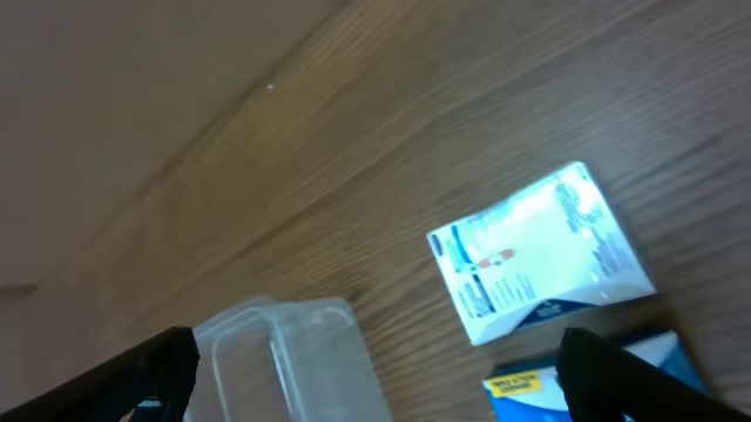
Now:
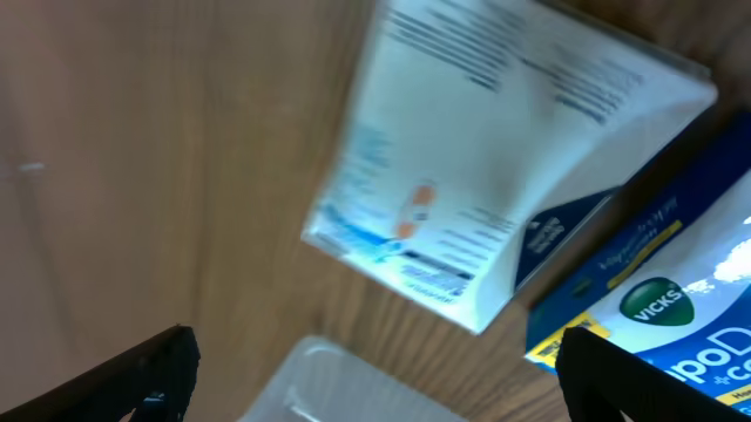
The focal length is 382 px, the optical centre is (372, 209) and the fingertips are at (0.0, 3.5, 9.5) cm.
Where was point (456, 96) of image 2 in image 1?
[557, 223]
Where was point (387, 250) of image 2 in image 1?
[466, 267]
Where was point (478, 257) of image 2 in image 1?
[506, 303]
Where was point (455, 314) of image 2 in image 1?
[469, 328]
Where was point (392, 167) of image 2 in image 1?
[505, 231]
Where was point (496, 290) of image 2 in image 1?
[502, 326]
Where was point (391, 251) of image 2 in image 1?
[467, 269]
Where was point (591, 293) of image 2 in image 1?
[550, 360]
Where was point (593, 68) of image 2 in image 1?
[616, 251]
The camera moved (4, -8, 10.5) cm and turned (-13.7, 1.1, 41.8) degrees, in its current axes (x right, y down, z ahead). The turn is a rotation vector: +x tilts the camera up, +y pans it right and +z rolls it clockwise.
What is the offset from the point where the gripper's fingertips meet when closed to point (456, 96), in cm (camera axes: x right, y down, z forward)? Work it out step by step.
Same point in image 1: (557, 223)
Lens distortion: small
Corrected for the turn = (557, 223) rotated by (13.7, -1.1, -41.8) degrees = (487, 6)
Parallax in y = 6 - 96 = -90 px
Pixels from centre = 6 - 209 = -203 px
Depth = (focal length × move down - pixels from centre × move ahead) / parallax = (382 × (-8) - (-203) × 10.5) / (-90) = (-3056 - (-2131.5)) / (-90) = -924.5 / (-90) = 10.3 cm
Right of the camera = (x - centre x) × depth / focal length = (456 - 372) × 10.3 / 382 = 2.3 cm
Down from the camera = (y - centre y) × depth / focal length = (96 - 209) × 10.3 / 382 = -3.0 cm
From the fingertips = (right, down, depth) - fingertips = (2.3, -3.0, 10.3) - (0.0, 3.5, 9.5) = (2.3, -6.5, 0.8) cm
Between the fingers? no
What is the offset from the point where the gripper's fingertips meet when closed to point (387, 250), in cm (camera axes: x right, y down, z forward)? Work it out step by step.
Same point in image 1: (466, 267)
Lens distortion: small
Corrected for the turn = (466, 267) rotated by (13.7, -1.1, -41.8) degrees = (443, 107)
Parallax in y = 107 - 250 = -143 px
Pixels from centre = 107 - 209 = -102 px
Depth = (focal length × move down - pixels from centre × move ahead) / parallax = (382 × (-8) - (-102) × 10.5) / (-143) = (-3056 - (-1071)) / (-143) = -1985 / (-143) = 13.9 cm
Right of the camera = (x - centre x) × depth / focal length = (387 - 372) × 13.9 / 382 = 0.5 cm
Down from the camera = (y - centre y) × depth / focal length = (250 - 209) × 13.9 / 382 = 1.5 cm
From the fingertips = (right, down, depth) - fingertips = (0.5, 1.5, 13.9) - (0.0, 3.5, 9.5) = (0.5, -2.0, 4.4) cm
Between the fingers? no
